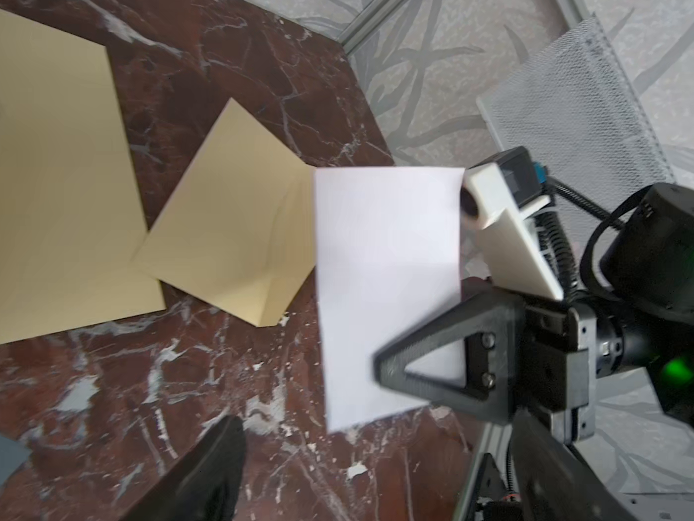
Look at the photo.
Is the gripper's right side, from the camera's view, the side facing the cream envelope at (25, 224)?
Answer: no
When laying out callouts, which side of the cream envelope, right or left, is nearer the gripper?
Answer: right
